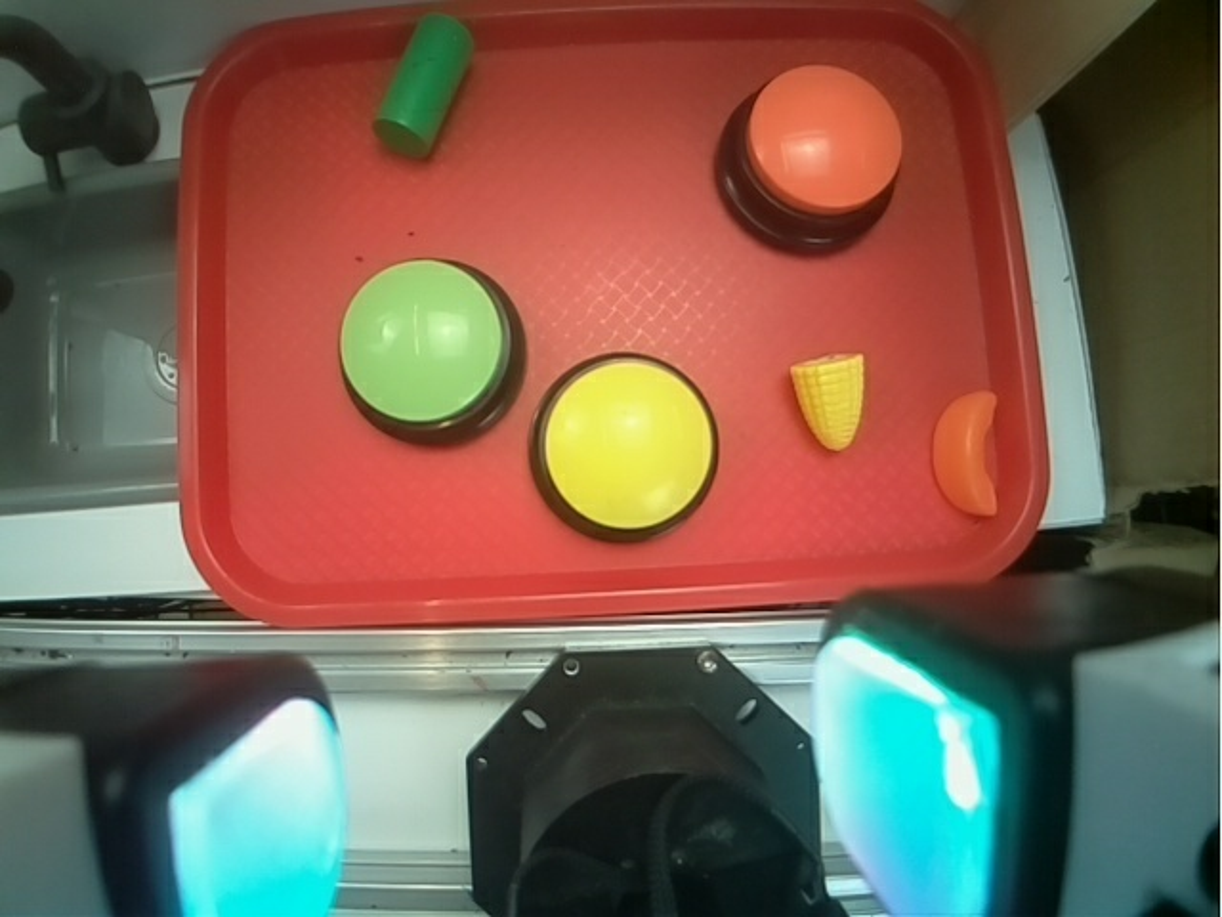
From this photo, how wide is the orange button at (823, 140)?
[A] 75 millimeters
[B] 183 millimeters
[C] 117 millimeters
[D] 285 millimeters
A
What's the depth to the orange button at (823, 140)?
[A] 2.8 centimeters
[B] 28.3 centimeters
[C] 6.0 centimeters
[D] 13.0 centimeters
B
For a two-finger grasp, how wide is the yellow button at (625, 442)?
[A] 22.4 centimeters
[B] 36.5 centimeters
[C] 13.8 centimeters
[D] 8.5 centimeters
D
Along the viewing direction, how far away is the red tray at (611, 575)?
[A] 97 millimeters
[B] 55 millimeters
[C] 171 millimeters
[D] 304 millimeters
D
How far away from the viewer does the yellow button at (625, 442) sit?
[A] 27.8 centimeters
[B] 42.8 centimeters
A
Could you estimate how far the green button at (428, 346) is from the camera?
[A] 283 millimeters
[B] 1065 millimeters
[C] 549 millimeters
A
